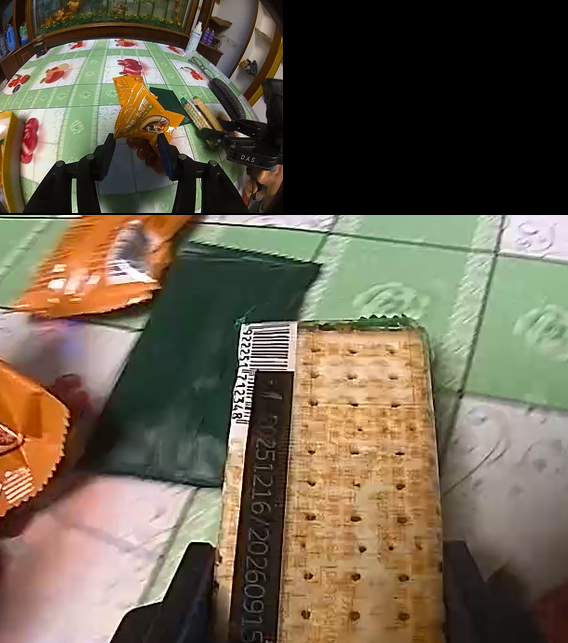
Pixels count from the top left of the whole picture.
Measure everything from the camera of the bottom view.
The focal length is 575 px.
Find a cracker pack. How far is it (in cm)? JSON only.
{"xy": [332, 514], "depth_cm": 11.4}
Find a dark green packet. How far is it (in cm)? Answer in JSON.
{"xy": [207, 365], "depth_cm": 16.9}
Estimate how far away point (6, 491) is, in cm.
14.1
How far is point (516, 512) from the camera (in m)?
0.133
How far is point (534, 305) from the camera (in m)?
0.167
